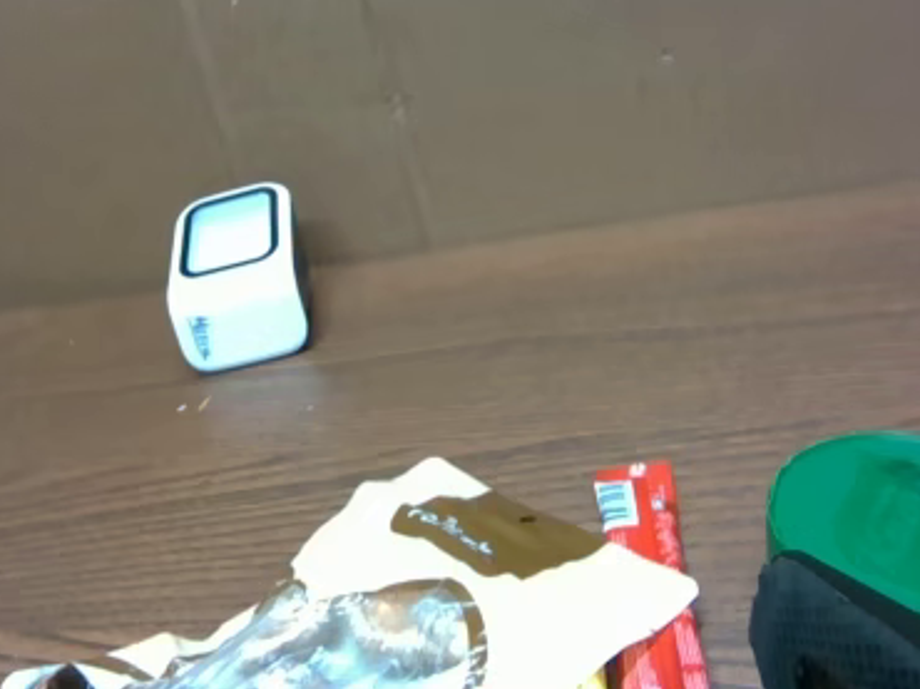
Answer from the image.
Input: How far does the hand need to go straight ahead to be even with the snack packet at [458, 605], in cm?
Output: 14.2 centimeters ahead.
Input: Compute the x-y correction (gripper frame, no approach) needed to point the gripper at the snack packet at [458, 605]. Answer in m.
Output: Go 0.030 meters right and 0.149 meters down.
